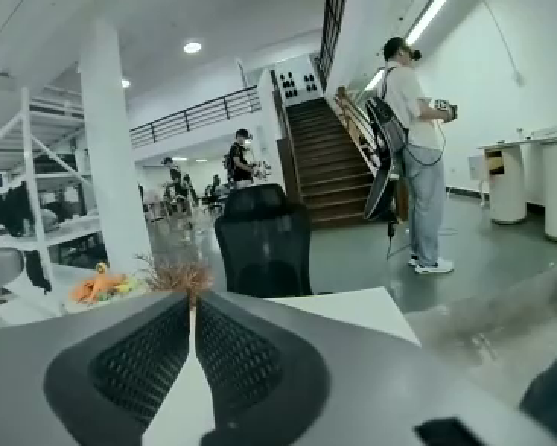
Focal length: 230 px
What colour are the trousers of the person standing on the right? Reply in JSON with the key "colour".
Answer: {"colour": "light blue-grey"}
How far does the camera sit from the point at column 221, row 34, in meters? Reply in plain English.
Answer: 4.99 m or so.
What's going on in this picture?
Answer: Behind a gripper's dark ridged fingers is a large indoor space with a mesh-backed chair, a staircase, and several people, including one on the right wearing a headset and holding a device.
Could you estimate how far the point at column 108, row 32 is from the camera, in meters? Reply in plain English.
Answer: Depth: 1.03 m.
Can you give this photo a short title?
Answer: Workspace with a central staircase
What depth does the camera see the point at column 276, row 276 at, in meters? Reply in plain English.
Answer: I'd estimate 1.24 m.
Guess how far the black chair located at column 264, row 238 is from the lens. Report lengths in meters. Reply in plain English.
Answer: That's 1.21 m.
